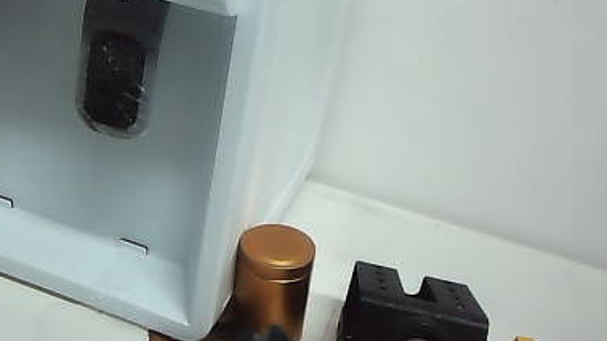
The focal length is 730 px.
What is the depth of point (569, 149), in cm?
56.9
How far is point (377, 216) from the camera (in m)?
0.608
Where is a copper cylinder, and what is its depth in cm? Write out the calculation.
Position in the image: (276, 252)
Endpoints: (236, 274), (307, 286)
Apparent span = sqrt((307 - 236)^2 + (286 - 274)^2) = 72 px
Real span ≈ 4.3 cm
Depth = focal length * real span / apparent span = 730 * 4.3 / 72 = 43.6 cm
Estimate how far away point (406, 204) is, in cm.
63.3
